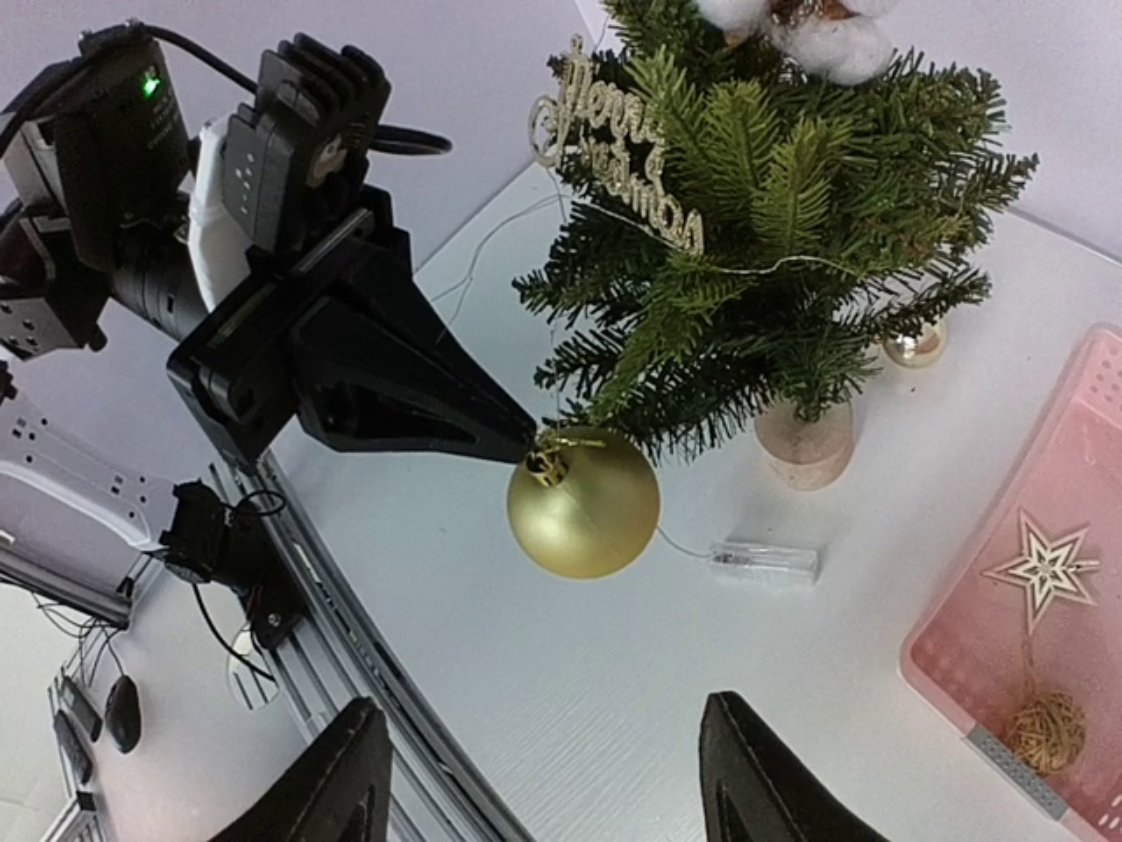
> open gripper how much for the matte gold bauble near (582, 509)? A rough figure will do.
5 centimeters
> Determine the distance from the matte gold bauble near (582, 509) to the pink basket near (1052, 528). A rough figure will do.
37 centimeters
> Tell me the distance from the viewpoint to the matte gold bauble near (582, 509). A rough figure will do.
20 centimeters
